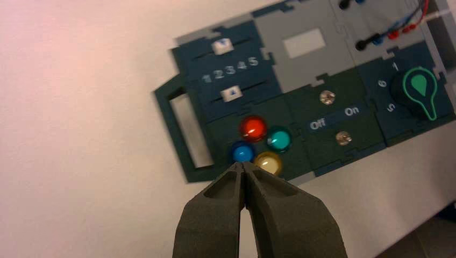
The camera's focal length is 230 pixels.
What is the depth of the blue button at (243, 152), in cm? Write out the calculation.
Physical span ≈ 2.4 cm
Edge pixels: (233, 152), (253, 152)
Span in pixels = 253 − 233 = 20 px
Depth = focal length × physical span / span in pixels = 230 × 2.4 / 20 = 27.6 cm
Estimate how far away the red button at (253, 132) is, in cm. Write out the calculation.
Physical span ≈ 3.0 cm
Edge pixels: (253, 116), (253, 142)
Span in pixels = 142 − 116 = 26 px
Depth = focal length × physical span / span in pixels = 230 × 3.0 / 26 = 26.5 cm
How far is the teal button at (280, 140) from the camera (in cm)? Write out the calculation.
Physical span ≈ 2.8 cm
Edge pixels: (267, 140), (291, 140)
Span in pixels = 291 − 267 = 24 px
Depth = focal length × physical span / span in pixels = 230 × 2.8 / 24 = 26.8 cm
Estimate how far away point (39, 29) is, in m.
0.356
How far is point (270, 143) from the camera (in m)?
0.274
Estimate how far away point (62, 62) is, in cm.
35.5
